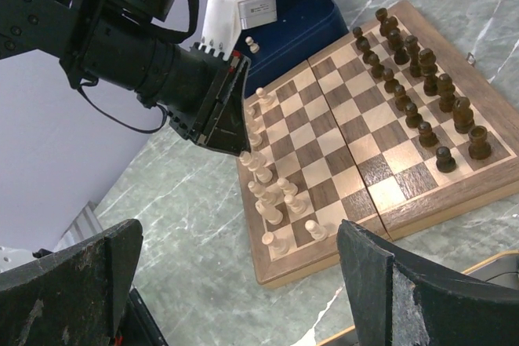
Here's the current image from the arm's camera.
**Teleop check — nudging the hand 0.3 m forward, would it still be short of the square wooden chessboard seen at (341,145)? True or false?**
false

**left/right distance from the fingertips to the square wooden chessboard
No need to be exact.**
0.11 m right

